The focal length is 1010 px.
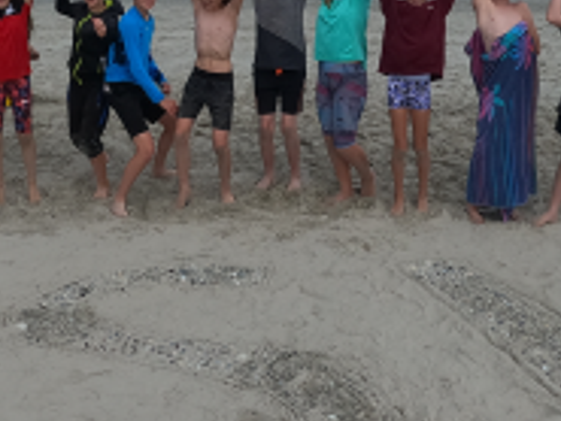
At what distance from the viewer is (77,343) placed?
6085 mm

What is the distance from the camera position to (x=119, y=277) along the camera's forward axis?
22.9 ft

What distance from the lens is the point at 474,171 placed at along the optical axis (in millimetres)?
7716

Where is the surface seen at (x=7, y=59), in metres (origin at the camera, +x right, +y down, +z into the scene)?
(-2.08, -1.17, 7.78)

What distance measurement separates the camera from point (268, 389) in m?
5.55

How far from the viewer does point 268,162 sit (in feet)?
27.8

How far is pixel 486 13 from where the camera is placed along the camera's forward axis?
7169mm

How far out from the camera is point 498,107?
24.2 feet

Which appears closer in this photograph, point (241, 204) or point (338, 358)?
point (338, 358)

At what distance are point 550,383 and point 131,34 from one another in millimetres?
3965

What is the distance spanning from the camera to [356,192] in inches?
334

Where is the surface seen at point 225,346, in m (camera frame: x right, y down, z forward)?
(-0.32, 0.80, 6.02)

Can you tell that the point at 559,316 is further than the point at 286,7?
No

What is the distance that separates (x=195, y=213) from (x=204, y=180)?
0.93 meters

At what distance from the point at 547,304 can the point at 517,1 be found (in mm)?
2392

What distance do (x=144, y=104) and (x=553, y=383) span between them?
3.82 metres

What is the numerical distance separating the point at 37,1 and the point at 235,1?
15.7 metres

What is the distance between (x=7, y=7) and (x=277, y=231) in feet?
8.86

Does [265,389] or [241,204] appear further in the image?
[241,204]

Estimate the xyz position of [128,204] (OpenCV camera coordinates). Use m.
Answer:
(-1.23, -0.06, 8.31)

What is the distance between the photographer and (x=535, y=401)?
209 inches
